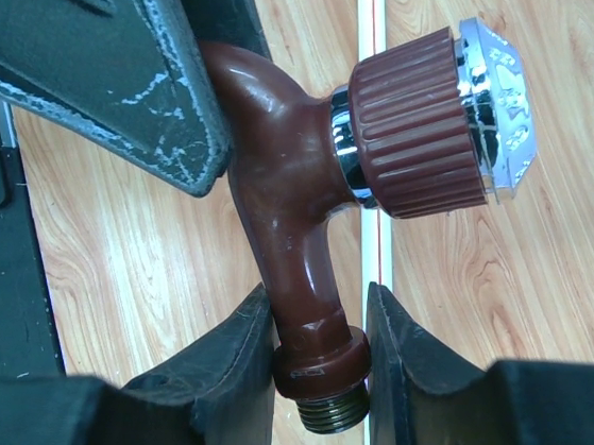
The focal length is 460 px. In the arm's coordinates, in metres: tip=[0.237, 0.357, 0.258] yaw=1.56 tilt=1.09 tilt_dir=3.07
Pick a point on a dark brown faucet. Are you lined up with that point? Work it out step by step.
Dark brown faucet: pixel (288, 216)
Going straight down, the gripper lands at: (303, 295)
Gap right in the picture ≈ -0.007 m
Gap up in the picture ≈ 0.014 m
Picture right, in the arm's axes = (cos(yaw), sin(yaw)) = (cos(1.56), sin(1.56)) = (0.011, 1.000)
Picture up, in the arm's axes = (-sin(yaw), cos(yaw)) = (-1.000, 0.011)
Move = gap right × picture right + gap up × picture up = -0.007 × (0.011, 1.000) + 0.014 × (-1.000, 0.011) = (-0.014, -0.007) m
Goal = tip + move = (0.237, 0.357) + (-0.014, -0.007) = (0.223, 0.350) m
Length of the move = √((-0.014)² + (-0.007)²) = 0.016 m
Lined up (within 0.02 m)? 0.016 < 0.02, so yes
